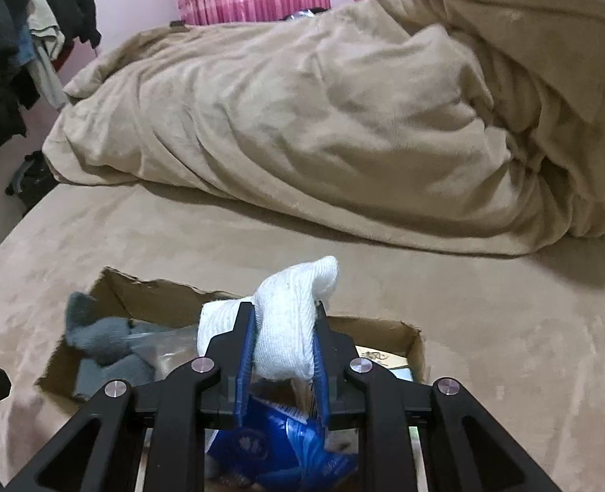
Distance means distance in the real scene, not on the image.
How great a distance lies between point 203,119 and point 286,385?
0.306m

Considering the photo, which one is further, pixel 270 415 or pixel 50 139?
pixel 50 139

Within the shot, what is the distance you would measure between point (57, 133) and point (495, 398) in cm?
82.9

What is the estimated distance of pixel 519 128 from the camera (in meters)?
0.242

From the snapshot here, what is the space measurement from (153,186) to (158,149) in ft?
0.306

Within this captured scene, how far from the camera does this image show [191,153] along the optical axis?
13.06 inches

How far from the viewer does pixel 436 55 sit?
214 millimetres

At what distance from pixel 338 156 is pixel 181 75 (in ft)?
0.858

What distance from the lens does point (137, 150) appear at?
14.21 inches

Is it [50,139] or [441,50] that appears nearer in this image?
[441,50]

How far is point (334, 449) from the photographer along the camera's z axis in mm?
113

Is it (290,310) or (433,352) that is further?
(433,352)

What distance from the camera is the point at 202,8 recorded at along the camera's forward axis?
183.5 cm

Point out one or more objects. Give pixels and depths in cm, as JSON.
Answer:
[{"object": "bunched beige duvet", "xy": [331, 123], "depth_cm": 26.3}, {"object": "rolled white sock", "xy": [284, 321], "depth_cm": 9.9}, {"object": "blue pouch", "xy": [279, 453], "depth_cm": 12.1}]

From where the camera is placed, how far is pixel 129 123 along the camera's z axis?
34.3 cm

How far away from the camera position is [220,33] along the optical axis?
1.605 ft

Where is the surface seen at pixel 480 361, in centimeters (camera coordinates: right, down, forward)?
(15.6, 10.1, 20.4)

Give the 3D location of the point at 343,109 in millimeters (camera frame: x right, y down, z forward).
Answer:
(42, -131, 257)
